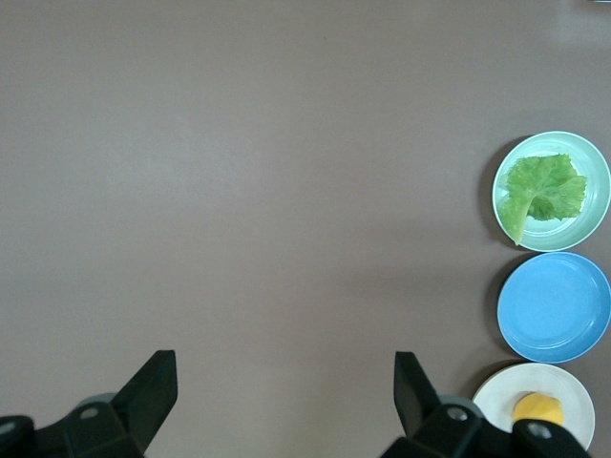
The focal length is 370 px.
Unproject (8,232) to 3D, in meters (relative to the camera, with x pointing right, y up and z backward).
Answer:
(-0.515, 0.001, -0.629)

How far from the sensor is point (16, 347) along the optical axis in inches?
25.61

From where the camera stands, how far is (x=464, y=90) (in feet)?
2.015

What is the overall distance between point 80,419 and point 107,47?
0.667 metres

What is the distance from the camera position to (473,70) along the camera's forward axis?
2.004 ft

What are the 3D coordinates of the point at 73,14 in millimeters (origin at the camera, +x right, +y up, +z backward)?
(-381, 354, -594)

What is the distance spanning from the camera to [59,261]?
0.636 metres

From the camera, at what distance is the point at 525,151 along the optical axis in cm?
61.3

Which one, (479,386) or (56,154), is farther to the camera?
(479,386)

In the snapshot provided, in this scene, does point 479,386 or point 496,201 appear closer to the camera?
point 496,201

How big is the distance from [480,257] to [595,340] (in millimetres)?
247

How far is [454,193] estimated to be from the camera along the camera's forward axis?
24.86 inches

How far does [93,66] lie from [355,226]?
1.671 ft

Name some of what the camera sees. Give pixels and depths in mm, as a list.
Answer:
- lettuce (544, 189): 611 mm
- mint plate (577, 231): 623 mm
- beige plate (496, 397): 652 mm
- lemon (537, 408): 624 mm

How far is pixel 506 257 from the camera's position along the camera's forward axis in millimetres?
644

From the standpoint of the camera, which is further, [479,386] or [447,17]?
[479,386]

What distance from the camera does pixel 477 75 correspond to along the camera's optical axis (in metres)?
0.612

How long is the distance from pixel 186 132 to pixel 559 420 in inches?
31.22
